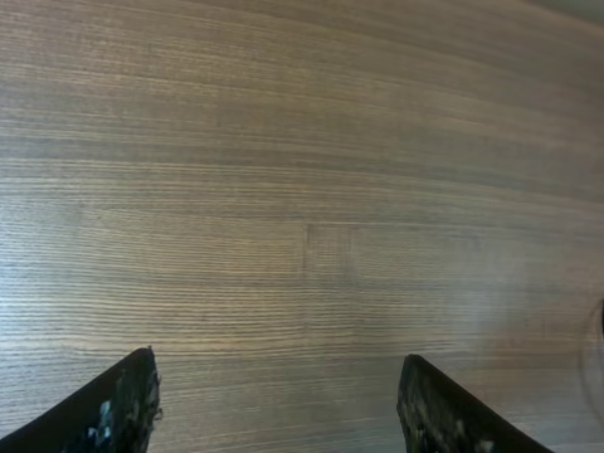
3D distance between the point at (398, 430) and the point at (502, 257) (cm): 18.6
the point at (398, 430) vs the point at (571, 122) closest: point at (398, 430)
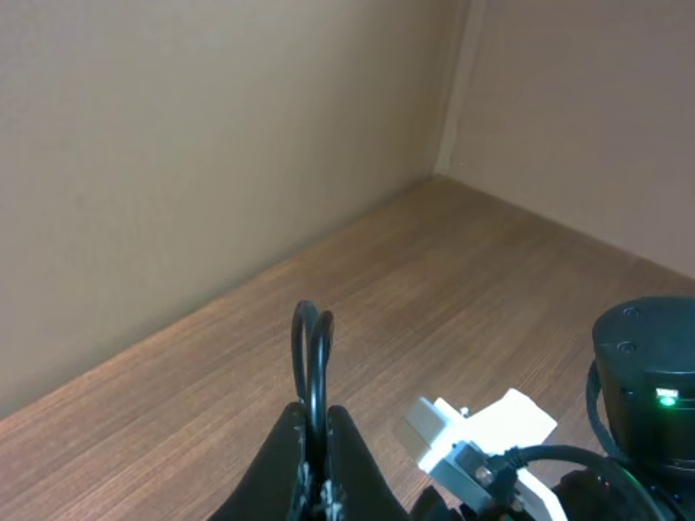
3D distance between the point at (594, 300) and the point at (356, 256) (cm): 35.2
the point at (356, 256) vs the point at (490, 209) closest: point at (356, 256)
